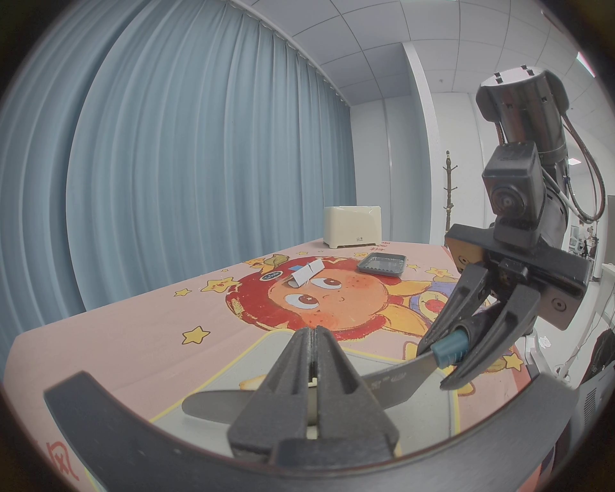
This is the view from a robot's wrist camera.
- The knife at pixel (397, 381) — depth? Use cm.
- Approximately 6.6 centimetres.
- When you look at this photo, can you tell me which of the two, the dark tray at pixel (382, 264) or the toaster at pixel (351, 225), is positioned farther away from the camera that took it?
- The toaster.
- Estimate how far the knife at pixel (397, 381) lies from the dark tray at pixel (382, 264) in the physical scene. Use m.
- Approximately 0.371 metres.
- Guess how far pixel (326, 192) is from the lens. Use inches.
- Approximately 73.8 inches.
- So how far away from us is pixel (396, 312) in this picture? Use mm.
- Approximately 210 millimetres.
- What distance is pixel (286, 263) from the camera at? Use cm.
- Approximately 46.7 centimetres.
